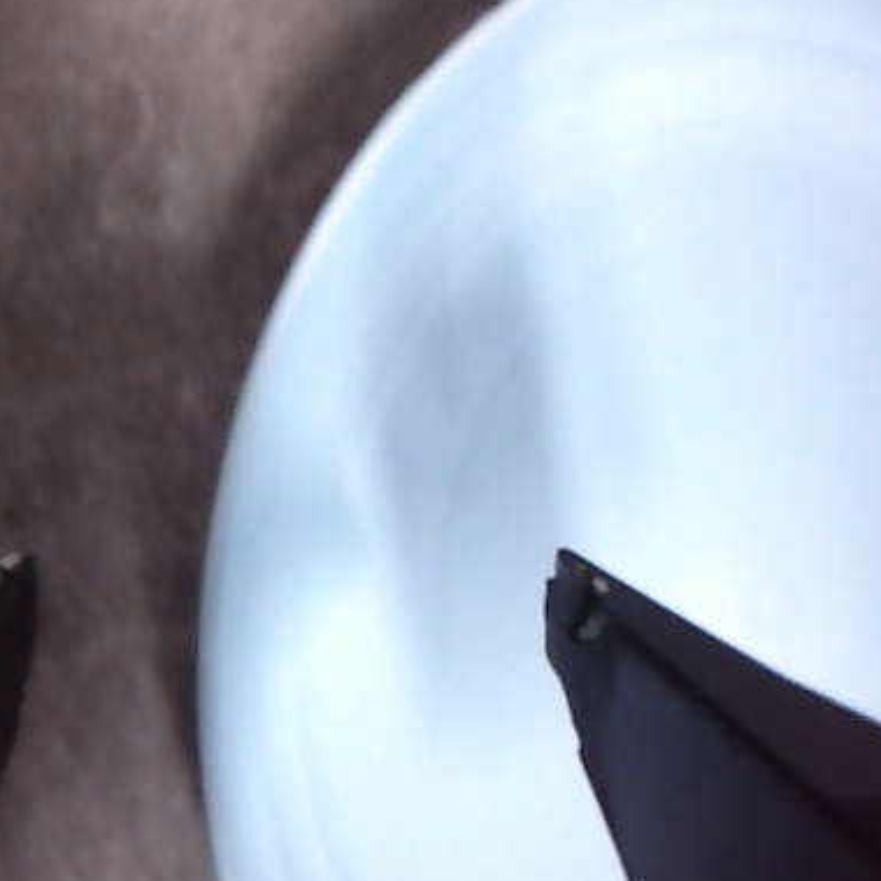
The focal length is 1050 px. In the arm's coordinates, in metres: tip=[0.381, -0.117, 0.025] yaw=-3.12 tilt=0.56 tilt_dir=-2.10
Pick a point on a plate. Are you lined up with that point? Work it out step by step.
Plate: pixel (649, 298)
Spot straight below the gripper: (270, 583)
Gap right in the picture ≈ 0.065 m
Gap up in the picture ≈ 0.043 m
Picture right, in the arm's axes = (cos(yaw), sin(yaw)) = (cos(-3.12), sin(-3.12)) = (-1.000, -0.022)
Picture up, in the arm's axes = (-sin(yaw), cos(yaw)) = (0.022, -1.000)
Move = gap right × picture right + gap up × picture up = 0.065 × (-1.000, -0.022) + 0.043 × (0.022, -1.000) = (-0.064, -0.044) m
Target = tip + move = (0.381, -0.117) + (-0.064, -0.044) = (0.317, -0.161) m
Length of the move = √((-0.064)² + (-0.044)²) = 0.078 m
Lined up (within 0.02 m)? 0.078 ≥ 0.02, so no
